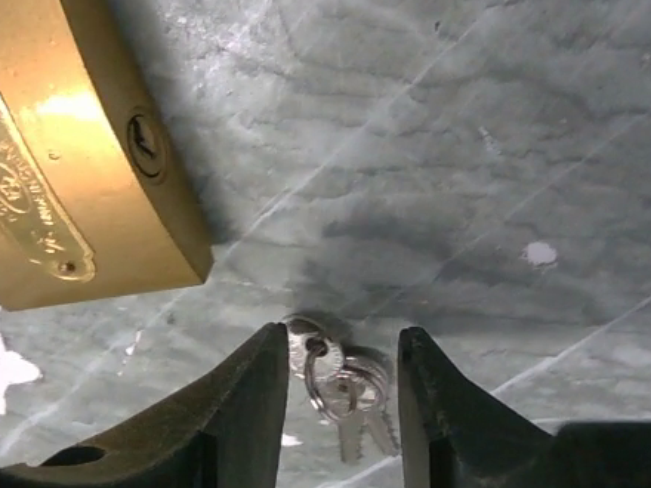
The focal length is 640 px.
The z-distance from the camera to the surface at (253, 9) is 11.5 cm.
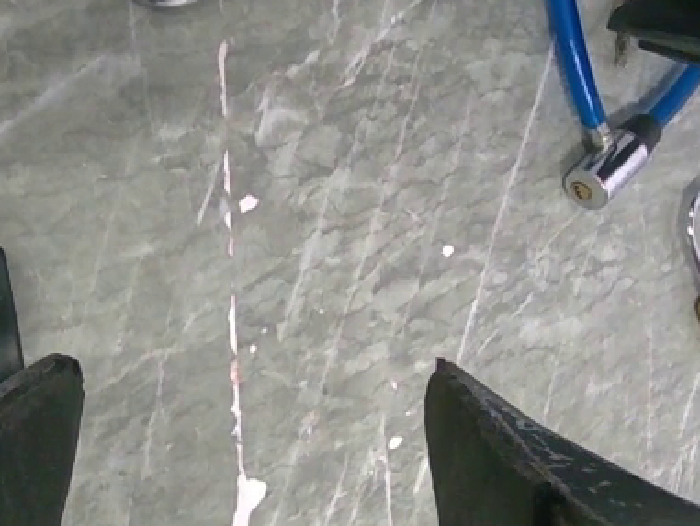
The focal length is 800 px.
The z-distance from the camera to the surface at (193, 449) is 31.9 cm.
